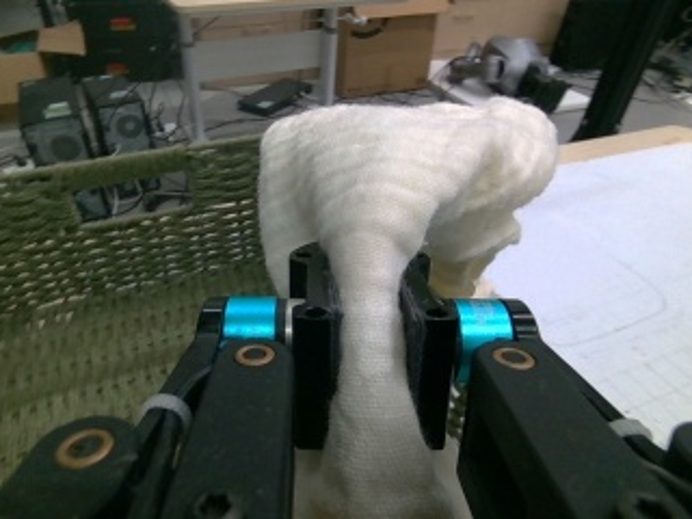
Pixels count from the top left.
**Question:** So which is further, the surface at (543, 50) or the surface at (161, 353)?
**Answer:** The surface at (543, 50)

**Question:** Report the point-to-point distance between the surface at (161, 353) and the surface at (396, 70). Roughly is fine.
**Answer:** 2484 mm

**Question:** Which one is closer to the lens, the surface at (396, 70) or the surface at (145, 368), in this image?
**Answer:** The surface at (145, 368)

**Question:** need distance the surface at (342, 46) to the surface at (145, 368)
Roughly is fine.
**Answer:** 2308 mm

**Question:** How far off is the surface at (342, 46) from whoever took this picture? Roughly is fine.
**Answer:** 2316 mm

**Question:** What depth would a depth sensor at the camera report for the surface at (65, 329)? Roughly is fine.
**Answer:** 322 mm

